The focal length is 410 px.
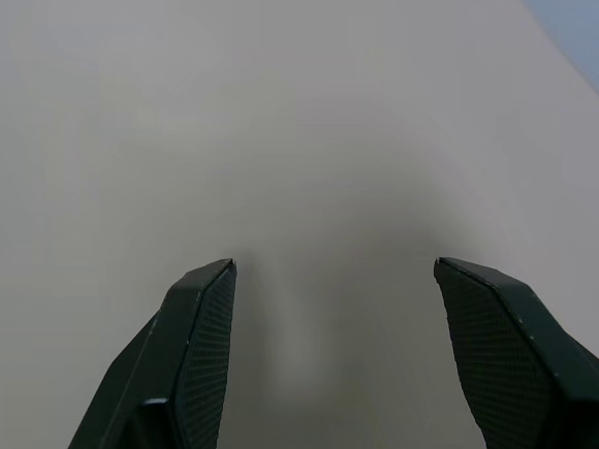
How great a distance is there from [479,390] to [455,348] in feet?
0.044

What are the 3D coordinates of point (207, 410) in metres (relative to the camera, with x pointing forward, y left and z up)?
(0.069, 0.016, -0.032)

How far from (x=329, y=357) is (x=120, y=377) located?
61mm

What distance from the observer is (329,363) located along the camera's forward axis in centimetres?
10.8

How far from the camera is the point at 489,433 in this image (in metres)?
0.074

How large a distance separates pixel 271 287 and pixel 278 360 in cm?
2.1

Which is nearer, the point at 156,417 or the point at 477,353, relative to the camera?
the point at 156,417

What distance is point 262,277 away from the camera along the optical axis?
4.68 inches

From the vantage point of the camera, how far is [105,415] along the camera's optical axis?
0.057m

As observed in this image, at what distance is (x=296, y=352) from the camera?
0.356 feet

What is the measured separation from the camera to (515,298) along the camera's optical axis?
71mm

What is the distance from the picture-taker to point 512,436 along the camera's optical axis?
67mm

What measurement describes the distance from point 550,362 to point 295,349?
0.207 feet

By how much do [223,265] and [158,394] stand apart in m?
0.036

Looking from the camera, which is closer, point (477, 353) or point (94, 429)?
point (94, 429)

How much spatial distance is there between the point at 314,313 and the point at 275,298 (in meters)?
0.012

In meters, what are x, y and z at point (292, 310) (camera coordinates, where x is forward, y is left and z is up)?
(0.116, 0.002, -0.024)

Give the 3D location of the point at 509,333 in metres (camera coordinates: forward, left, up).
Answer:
(0.068, -0.035, -0.018)

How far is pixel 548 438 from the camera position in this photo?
0.060 m

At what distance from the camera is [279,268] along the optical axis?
122 mm
